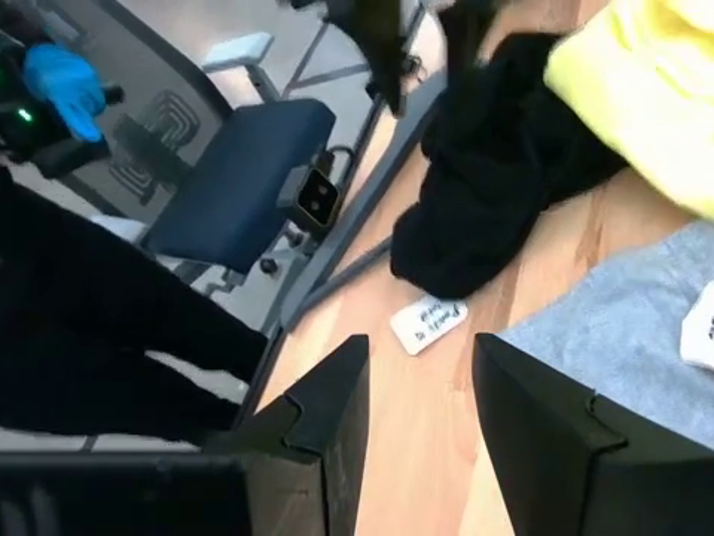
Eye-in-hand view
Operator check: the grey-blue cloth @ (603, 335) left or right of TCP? right
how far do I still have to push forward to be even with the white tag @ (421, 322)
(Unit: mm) 209
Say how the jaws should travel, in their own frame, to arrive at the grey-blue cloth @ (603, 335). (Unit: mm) right 115, down 68, forward 136
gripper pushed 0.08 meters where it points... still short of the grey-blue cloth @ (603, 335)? Yes
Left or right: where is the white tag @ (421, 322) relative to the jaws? right
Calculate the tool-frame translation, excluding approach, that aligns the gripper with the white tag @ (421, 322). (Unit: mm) right 25, down 97
